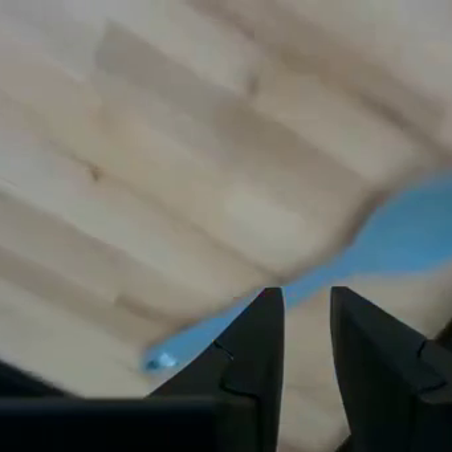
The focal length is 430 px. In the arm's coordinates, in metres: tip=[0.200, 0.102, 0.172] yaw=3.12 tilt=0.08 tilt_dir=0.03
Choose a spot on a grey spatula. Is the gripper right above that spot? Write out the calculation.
Grey spatula: pixel (362, 252)
Spot straight below the gripper: (311, 164)
Gap right in the image ≈ 0.034 m
Gap up in the image ≈ -0.053 m
Image right, in the arm's axes = (cos(yaw), sin(yaw)) = (cos(3.12), sin(3.12)) = (-1.000, 0.022)
Image up, in the arm's axes = (-sin(yaw), cos(yaw)) = (-0.022, -1.000)
Move = gap right × image right + gap up × image up = 0.034 × (-1.000, 0.022) + (-0.053) × (-0.022, -1.000) = (-0.033, 0.054) m
Target = tip + move = (0.200, 0.102) + (-0.033, 0.054) = (0.167, 0.156) m
Length of the move = √((-0.033)² + 0.054²) = 0.063 m
Lined up (within 0.02 m)? 0.063 ≥ 0.02, so no
